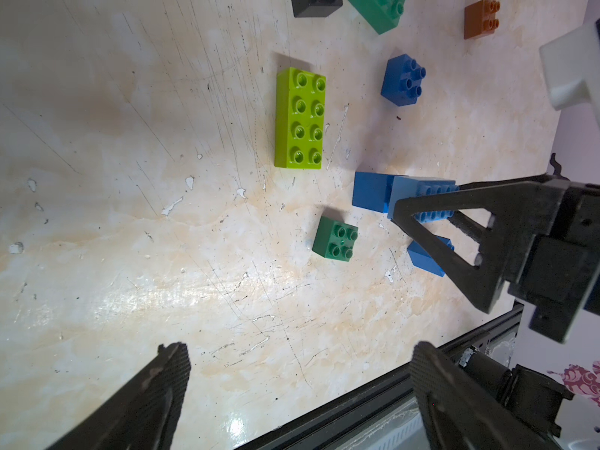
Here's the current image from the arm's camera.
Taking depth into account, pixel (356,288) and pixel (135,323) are 8.1 inches apart.
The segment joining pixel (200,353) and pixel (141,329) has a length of 1.9 inches.
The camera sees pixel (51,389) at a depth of 5.8 inches.
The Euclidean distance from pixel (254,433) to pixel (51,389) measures 6.6 inches.
